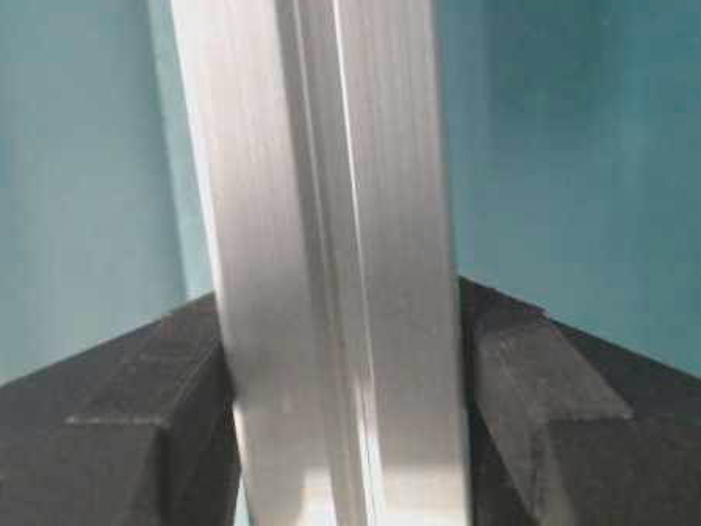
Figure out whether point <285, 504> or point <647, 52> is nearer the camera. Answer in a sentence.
Pretty sure it's point <285, 504>.

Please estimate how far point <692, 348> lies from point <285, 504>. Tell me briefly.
27.3 cm

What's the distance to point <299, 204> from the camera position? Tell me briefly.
11.3 cm from the camera.

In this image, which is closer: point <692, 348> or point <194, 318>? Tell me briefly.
Point <194, 318>.

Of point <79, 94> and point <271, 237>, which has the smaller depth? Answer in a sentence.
Point <271, 237> is closer.

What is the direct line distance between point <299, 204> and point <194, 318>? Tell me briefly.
About 2.1 cm.

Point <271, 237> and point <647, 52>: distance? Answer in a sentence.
I get 24.4 cm.

